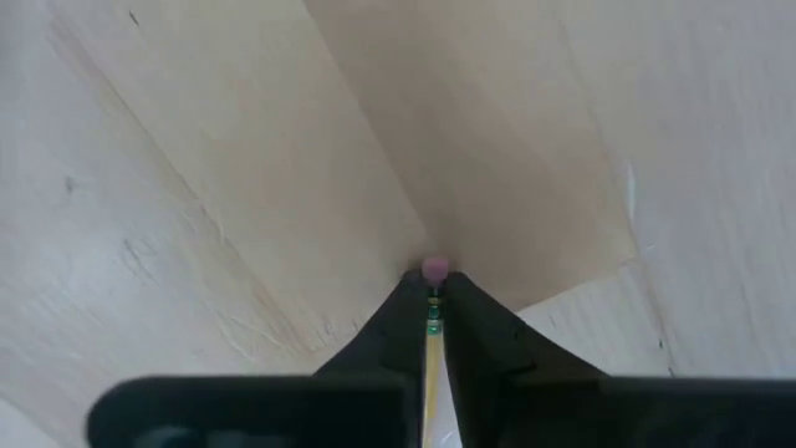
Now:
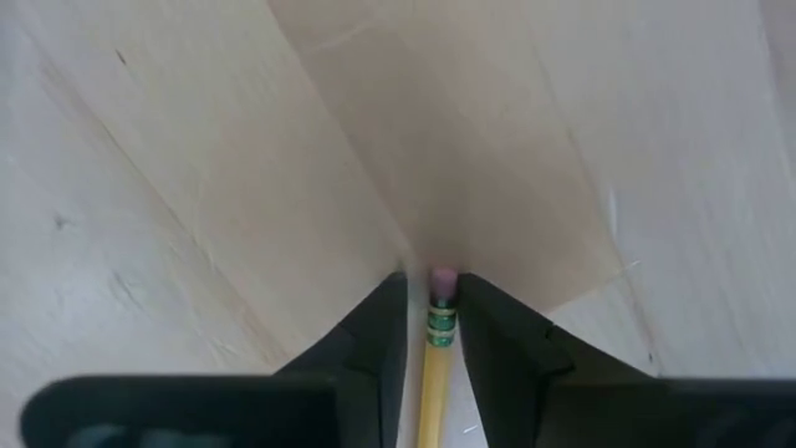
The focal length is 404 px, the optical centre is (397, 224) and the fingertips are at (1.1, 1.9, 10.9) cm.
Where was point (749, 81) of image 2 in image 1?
out of view
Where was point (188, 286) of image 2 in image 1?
[198, 257]
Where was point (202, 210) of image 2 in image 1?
[214, 180]
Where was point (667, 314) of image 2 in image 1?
[680, 300]
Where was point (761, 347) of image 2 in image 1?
[775, 340]
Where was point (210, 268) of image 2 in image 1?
[220, 238]
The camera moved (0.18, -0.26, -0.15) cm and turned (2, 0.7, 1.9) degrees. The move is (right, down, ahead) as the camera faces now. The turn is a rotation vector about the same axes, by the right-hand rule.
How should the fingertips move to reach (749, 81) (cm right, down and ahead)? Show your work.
Match in image 1: out of view, so can't triangulate
Depth ≈ 9.3 cm
Right of the camera = (x - centre x) × depth / focal length = (749 - 397) × 9.3 / 404 = 8.1 cm
Down from the camera = (y - centre y) × depth / focal length = (81 - 224) × 9.3 / 404 = -3.3 cm
Offset = (right, down, depth) - fingertips = (8.1, -3.3, 9.3) - (1.1, 1.9, 10.9) = (7.0, -5.2, -1.6) cm
Is that point where the fingertips would close? no
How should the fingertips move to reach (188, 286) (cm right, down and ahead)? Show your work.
Match in image 1: (198, 257)
Lens distortion: small
With the camera's turn undone = (198, 257) rotated by (-2, -0.7, -1.9) degrees = (193, 278)
Shift in y = 278 - 286 = -8 px, too small to triangulate
Depth ≈ 10.5 cm
Right of the camera = (x - centre x) × depth / focal length = (188 - 397) × 10.5 / 404 = -5.4 cm
Down from the camera = (y - centre y) × depth / focal length = (286 - 224) × 10.5 / 404 = 1.6 cm
Offset = (right, down, depth) - fingertips = (-5.4, 1.6, 10.5) - (1.1, 1.9, 10.9) = (-6.5, -0.3, -0.4) cm
Is that point where the fingertips would close? no
